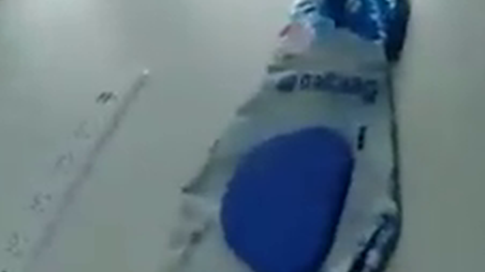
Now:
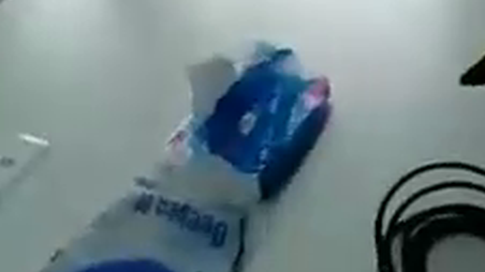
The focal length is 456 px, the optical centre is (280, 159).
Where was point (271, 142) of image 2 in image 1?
[380, 15]
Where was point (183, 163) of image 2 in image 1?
[304, 48]
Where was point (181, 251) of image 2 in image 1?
[340, 113]
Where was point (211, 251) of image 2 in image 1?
[367, 107]
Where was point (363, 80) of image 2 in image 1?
out of view
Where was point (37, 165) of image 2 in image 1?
[138, 93]
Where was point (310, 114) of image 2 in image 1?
out of view
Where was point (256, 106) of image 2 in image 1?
out of view
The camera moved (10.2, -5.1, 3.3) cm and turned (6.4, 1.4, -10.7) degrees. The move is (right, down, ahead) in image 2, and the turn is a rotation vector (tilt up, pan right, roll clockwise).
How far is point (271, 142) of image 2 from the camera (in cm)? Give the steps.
In image 1: (380, 15)
Lens distortion: too large to triangulate
Estimated depth ≈ 34.2 cm
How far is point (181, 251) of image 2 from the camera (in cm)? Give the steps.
In image 1: (340, 113)
Lens distortion: small
With the camera's turn undone = (340, 113) rotated by (-6.4, -1.4, 10.7) degrees = (331, 175)
Parallax in x = 331 − 181 = 150 px
Pixels from centre = 331 − 280 = 51 px
Depth = (focal length × move right − pixels from centre × move ahead) ÷ parallax = (456 × 10.2 − 51 × 3.3) ÷ 150 = (4651.2 − 168.3) ÷ 150 = 4482.9 ÷ 150 = 29.9 cm
